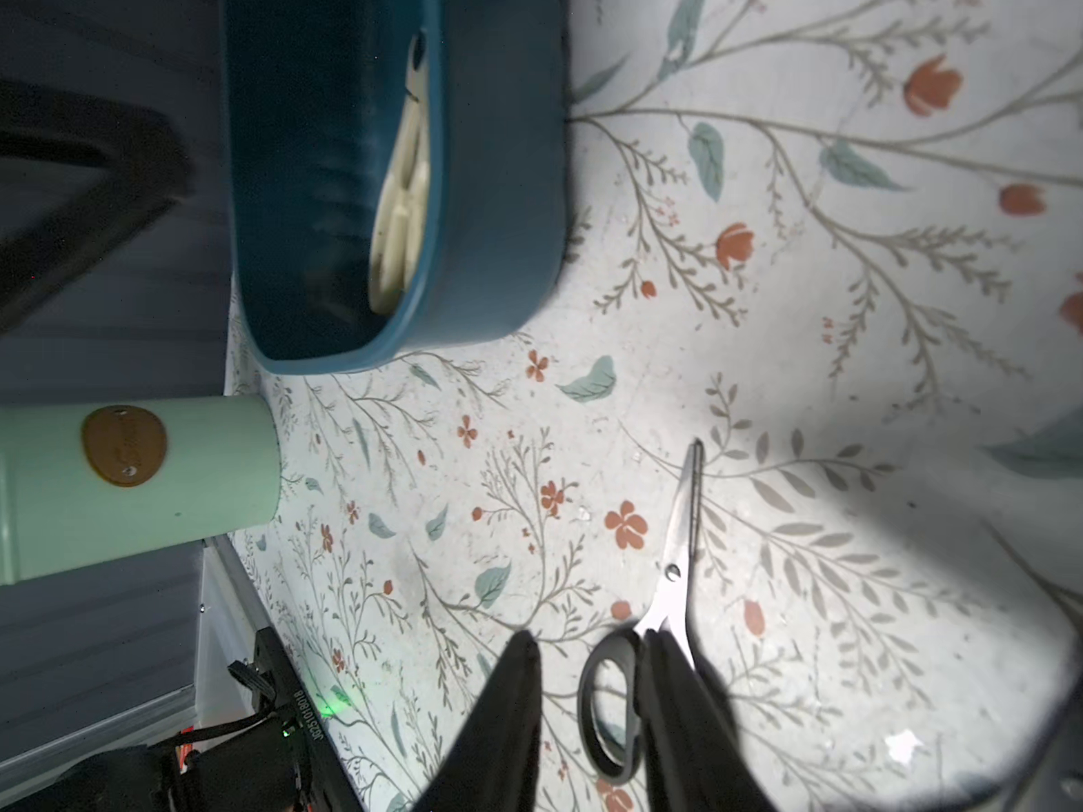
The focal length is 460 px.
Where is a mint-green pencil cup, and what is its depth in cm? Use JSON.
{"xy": [80, 482], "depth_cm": 28.3}
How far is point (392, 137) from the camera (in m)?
0.246
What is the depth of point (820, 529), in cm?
12.5
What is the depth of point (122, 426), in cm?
30.5
